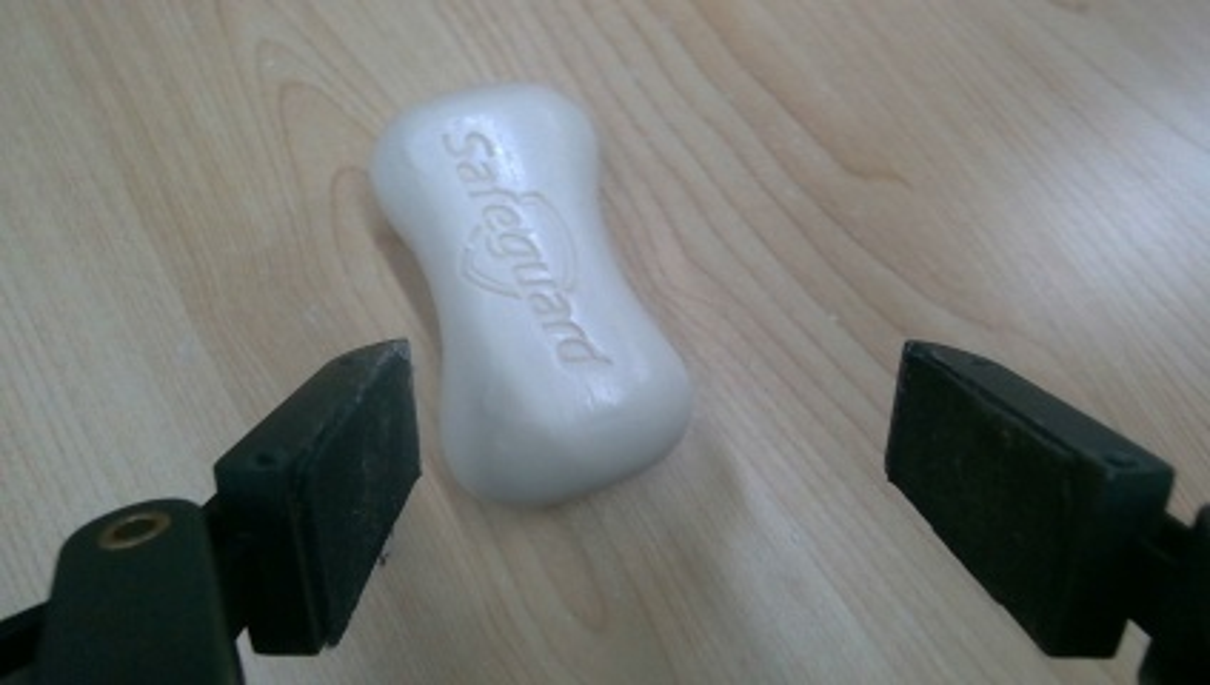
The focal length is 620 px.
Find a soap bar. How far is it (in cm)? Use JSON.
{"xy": [566, 378], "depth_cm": 11.6}
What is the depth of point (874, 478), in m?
0.14
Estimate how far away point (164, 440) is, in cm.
13.3
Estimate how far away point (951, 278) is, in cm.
16.2
